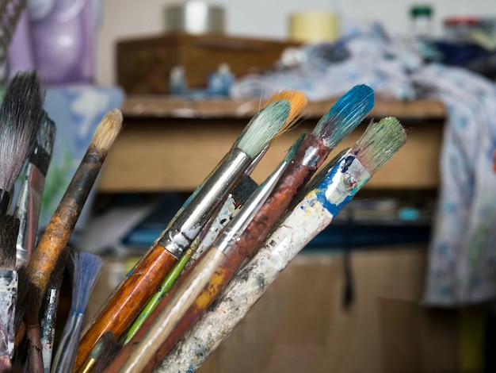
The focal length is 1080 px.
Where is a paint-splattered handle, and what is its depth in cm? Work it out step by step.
Location: (65, 220)
Edges: (33, 283), (97, 148)
Size in the image = sqrt((97 - 33)^2 + (283 - 148)^2) = 149 px
Actual size: about 6.3 cm
Distance from the camera = focal length * actual size / size in the image = 1080 * 6.3 / 149 = 45.7 cm
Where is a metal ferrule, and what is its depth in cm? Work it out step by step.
Location: (205, 202)
Edges: (168, 250), (245, 153)
Size in the image = sqrt((245 - 168)^2 + (250 - 153)^2) = 124 px
Actual size: about 4.9 cm
Distance from the camera = focal length * actual size / size in the image = 1080 * 4.9 / 124 = 42.7 cm
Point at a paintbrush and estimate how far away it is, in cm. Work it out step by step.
Location: (287, 241)
Edges: (163, 372), (396, 122)
Size in the image = sqrt((396 - 163)^2 + (372 - 122)^2) = 342 px
Actual size: about 13.4 cm
Distance from the camera = focal length * actual size / size in the image = 1080 * 13.4 / 342 = 42.3 cm
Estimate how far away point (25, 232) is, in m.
0.464
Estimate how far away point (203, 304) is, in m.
0.405
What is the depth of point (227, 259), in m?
0.407
